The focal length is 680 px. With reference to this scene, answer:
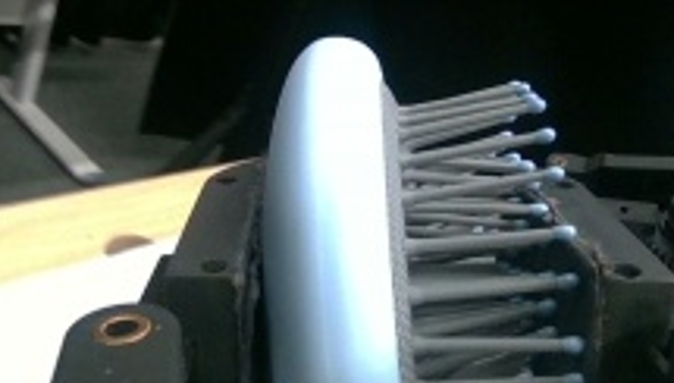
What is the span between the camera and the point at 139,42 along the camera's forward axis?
2471mm

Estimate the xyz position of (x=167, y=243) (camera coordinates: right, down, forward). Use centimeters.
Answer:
(-13.2, 4.0, 52.9)

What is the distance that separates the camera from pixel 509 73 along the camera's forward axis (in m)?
1.325

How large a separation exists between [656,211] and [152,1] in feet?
7.780

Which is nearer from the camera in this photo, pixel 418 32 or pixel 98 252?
pixel 98 252

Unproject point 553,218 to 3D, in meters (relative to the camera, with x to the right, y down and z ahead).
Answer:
(0.029, 0.004, 0.093)

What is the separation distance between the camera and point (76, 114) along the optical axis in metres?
1.901

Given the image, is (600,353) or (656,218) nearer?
(600,353)

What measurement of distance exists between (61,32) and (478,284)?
7.768 ft

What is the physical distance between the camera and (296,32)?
148.5cm

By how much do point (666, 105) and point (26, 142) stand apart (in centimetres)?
146.3

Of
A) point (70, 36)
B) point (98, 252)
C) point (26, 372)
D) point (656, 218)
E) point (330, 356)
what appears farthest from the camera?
point (70, 36)

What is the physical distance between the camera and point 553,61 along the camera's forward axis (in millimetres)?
1275

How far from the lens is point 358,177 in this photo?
0.264 feet

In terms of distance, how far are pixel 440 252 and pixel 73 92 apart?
2.094 m

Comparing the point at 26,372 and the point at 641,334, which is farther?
the point at 26,372

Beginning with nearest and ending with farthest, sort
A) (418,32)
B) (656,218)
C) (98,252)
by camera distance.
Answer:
(656,218)
(98,252)
(418,32)

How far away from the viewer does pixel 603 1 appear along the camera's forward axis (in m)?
1.212

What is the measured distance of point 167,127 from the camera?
5.996 ft

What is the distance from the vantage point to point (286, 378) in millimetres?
76

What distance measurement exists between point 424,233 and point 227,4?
163.7 centimetres

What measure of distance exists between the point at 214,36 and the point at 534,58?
794 mm

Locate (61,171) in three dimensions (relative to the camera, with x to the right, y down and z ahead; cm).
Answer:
(-68.6, -5.1, 168.2)
